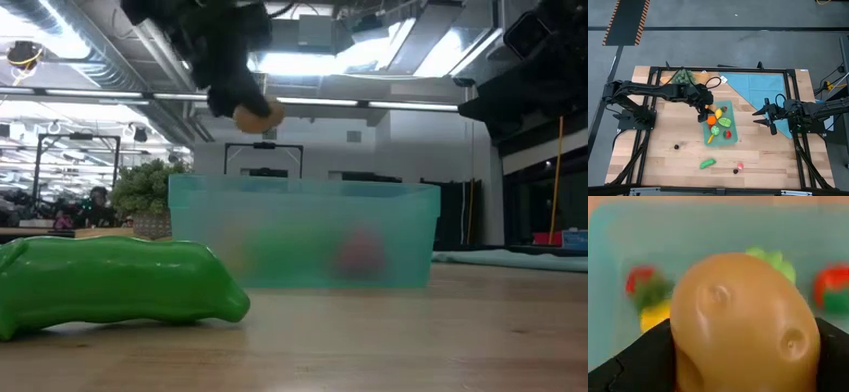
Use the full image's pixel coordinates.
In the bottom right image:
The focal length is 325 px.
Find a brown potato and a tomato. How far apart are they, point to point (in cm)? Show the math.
Brown potato: at (741, 349), depth: about 7.9 cm
Tomato: at (840, 288), depth: about 24.2 cm
Offset in the image plane: about 8.8 cm
Depth offset = 24.2 - 7.9 = 16.3 cm
Distance = sqrt(offset in the image plane^2 + depth offset^2) = sqrt(8.8^2 + 16.3^2) = 18.5 cm
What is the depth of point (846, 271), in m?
0.249
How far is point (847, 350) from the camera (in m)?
0.080
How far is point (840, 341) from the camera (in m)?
0.085
